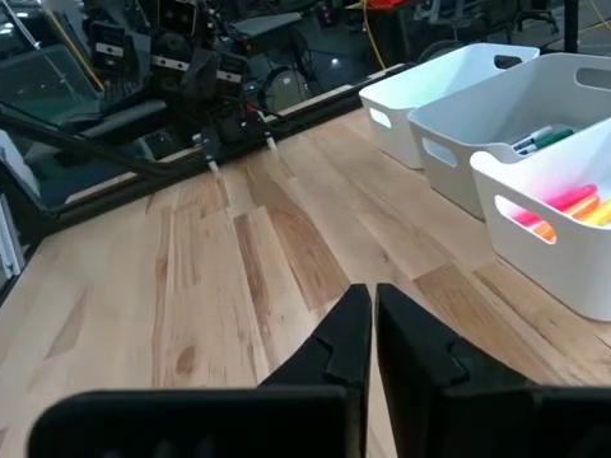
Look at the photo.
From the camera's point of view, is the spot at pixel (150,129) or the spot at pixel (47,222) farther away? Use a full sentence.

Ranking the spot at pixel (47,222) and the spot at pixel (150,129) by depth, the farther comes out as the spot at pixel (150,129).

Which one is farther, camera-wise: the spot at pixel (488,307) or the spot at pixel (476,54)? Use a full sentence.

Comparing the spot at pixel (488,307) with the spot at pixel (476,54), the object at greater depth is the spot at pixel (476,54).

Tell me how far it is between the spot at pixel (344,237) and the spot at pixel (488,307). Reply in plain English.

Straight-line distance, the spot at pixel (344,237) to the spot at pixel (488,307): 17.0 cm.

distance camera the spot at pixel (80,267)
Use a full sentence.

Relative to the camera, the spot at pixel (80,267) sits at a depth of 57.4 cm.

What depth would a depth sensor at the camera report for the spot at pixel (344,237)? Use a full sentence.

The z-distance from the camera to the spot at pixel (344,237) is 42.3 cm.

